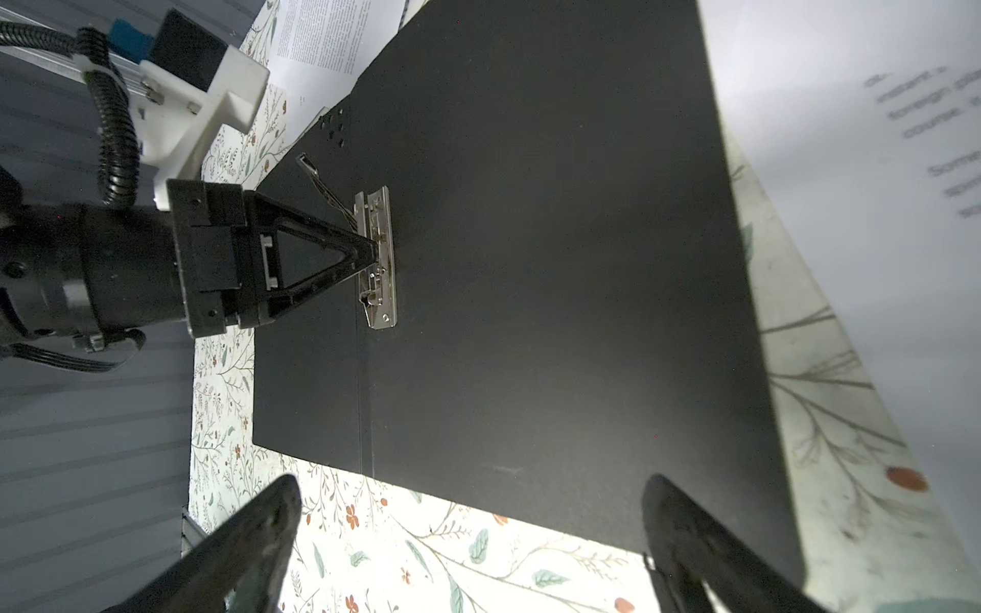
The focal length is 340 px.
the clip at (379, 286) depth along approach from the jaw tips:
17.7 cm
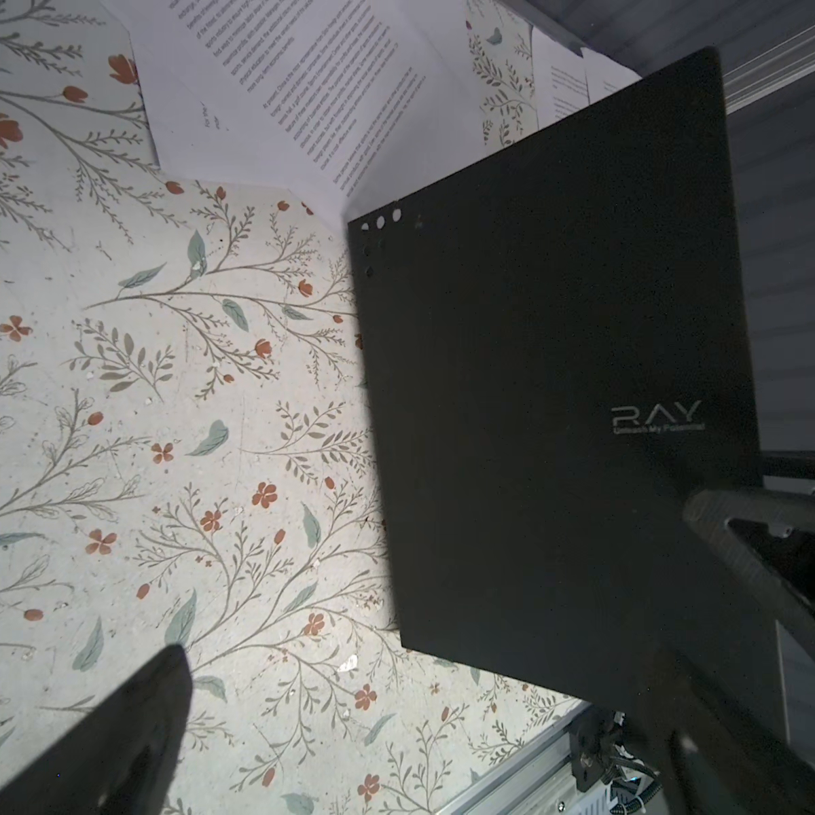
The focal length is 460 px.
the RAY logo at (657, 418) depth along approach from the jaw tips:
13.4 cm
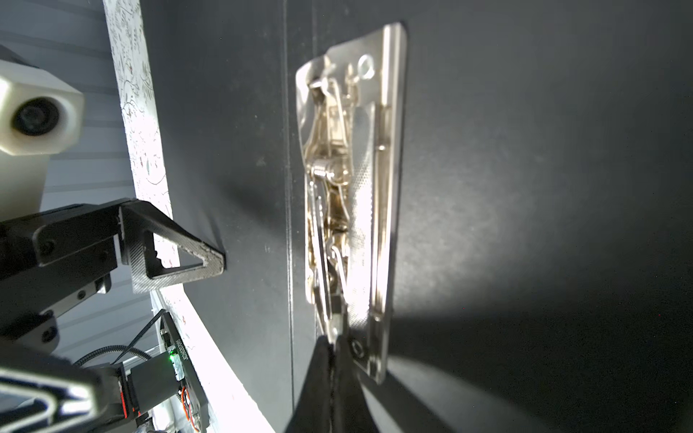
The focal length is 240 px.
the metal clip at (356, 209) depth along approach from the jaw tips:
0.7 cm
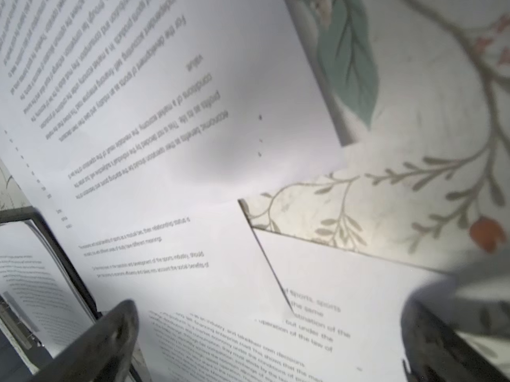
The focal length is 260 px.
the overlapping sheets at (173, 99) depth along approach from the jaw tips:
4.6 cm
